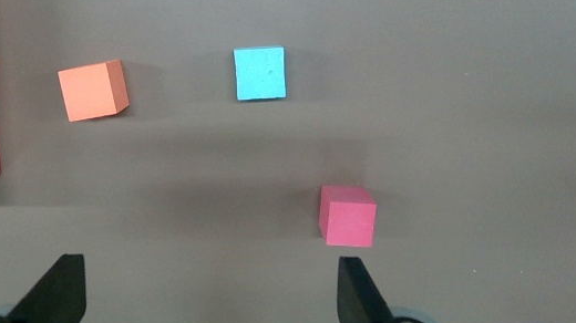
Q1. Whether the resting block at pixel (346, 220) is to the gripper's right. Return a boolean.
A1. True

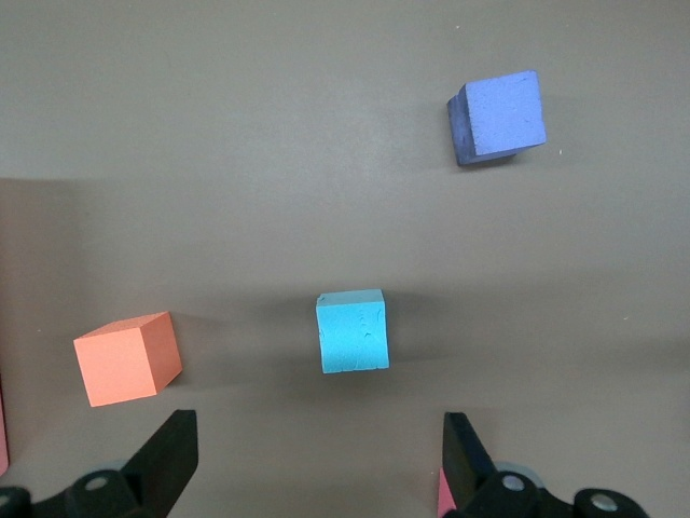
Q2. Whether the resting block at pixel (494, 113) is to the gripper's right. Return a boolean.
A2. True

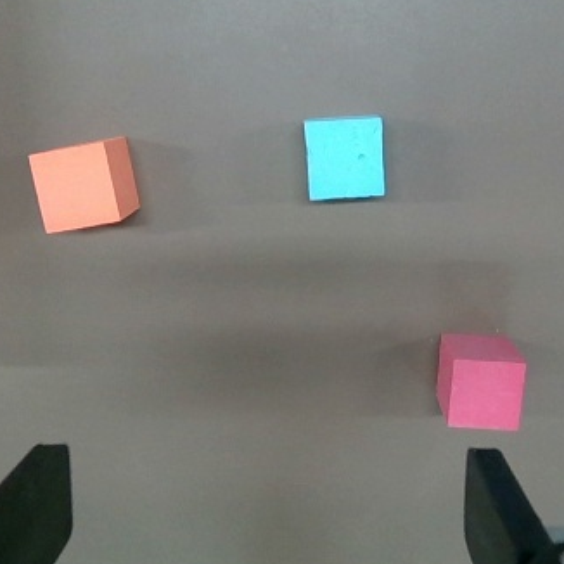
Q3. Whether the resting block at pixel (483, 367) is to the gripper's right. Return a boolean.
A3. True

